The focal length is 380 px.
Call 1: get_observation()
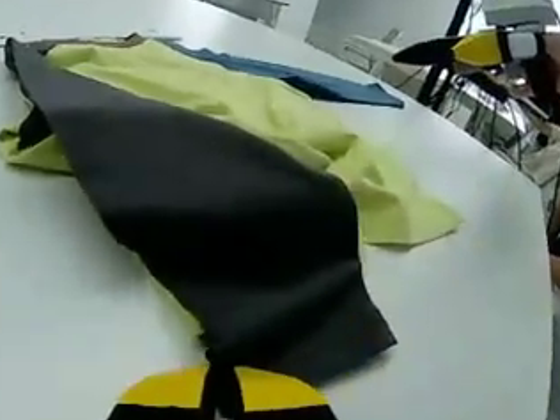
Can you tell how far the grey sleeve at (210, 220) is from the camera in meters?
0.14
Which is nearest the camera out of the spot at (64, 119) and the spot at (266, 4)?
spot at (64, 119)
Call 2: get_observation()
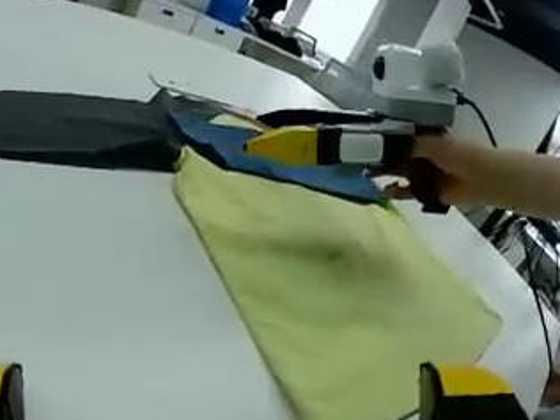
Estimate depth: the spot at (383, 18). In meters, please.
3.98
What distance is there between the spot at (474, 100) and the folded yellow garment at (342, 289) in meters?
4.99
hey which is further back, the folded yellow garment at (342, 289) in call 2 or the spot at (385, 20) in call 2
spot at (385, 20) in call 2
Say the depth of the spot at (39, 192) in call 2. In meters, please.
0.19
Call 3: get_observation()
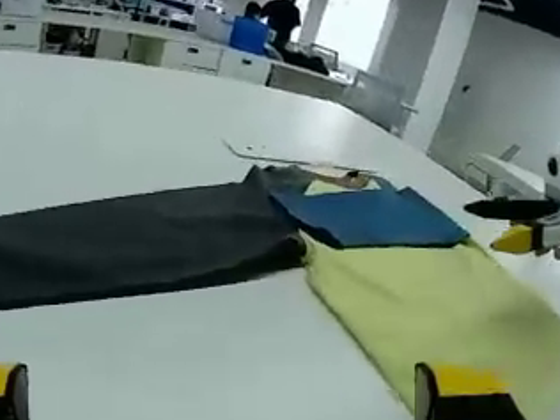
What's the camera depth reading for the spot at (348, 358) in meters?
0.23
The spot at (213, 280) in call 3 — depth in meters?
0.26
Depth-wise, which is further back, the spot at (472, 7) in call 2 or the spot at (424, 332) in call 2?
spot at (472, 7) in call 2
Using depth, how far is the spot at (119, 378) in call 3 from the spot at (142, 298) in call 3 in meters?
0.06
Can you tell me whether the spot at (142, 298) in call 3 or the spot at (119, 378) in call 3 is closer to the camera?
spot at (119, 378) in call 3
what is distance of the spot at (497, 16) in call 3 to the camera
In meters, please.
3.96
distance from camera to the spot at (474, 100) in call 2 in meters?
4.31
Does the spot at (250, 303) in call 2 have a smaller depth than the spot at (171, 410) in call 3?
no
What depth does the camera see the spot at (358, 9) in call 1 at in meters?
4.38
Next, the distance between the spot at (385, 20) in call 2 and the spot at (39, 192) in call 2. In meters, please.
4.63
